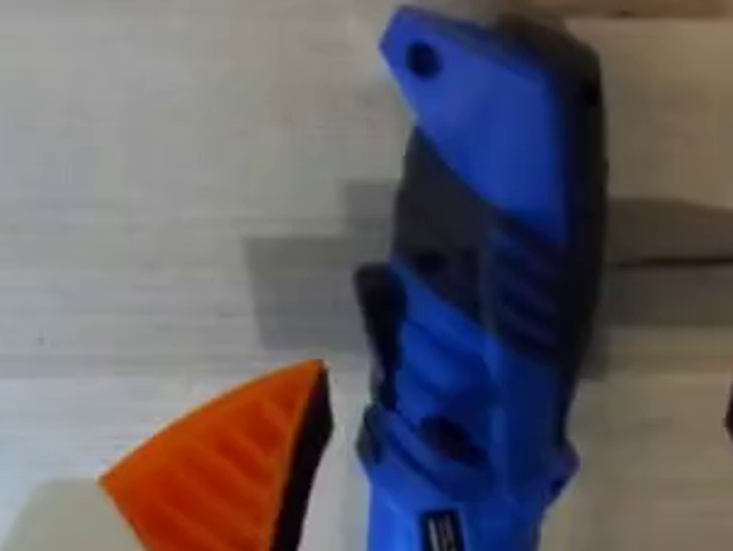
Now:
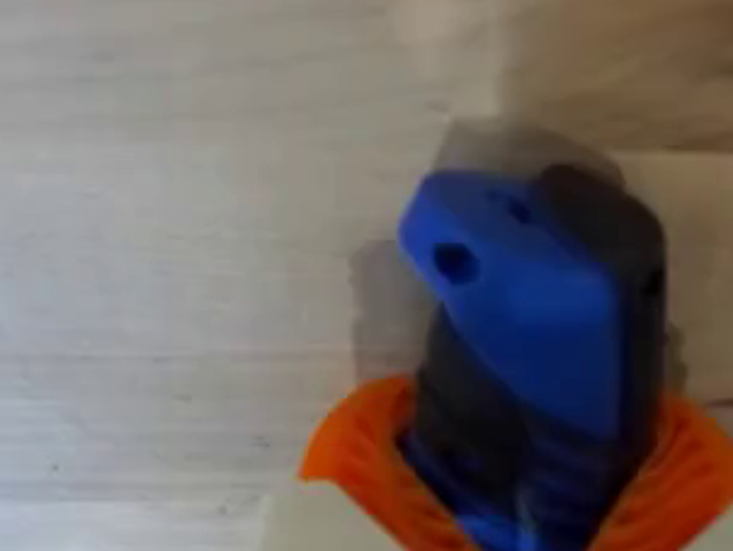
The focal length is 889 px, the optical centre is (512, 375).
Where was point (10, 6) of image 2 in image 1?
out of view
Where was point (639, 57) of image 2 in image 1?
out of view
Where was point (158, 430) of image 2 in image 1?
[128, 300]
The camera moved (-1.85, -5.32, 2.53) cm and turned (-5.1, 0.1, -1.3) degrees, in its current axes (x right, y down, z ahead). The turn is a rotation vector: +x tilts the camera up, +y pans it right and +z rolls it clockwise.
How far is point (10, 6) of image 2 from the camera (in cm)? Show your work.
In image 1: out of view, so can't triangulate
Depth by eye ≈ 13.8 cm
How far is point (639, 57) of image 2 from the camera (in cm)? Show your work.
In image 1: out of view, so can't triangulate
Depth by eye ≈ 14.5 cm
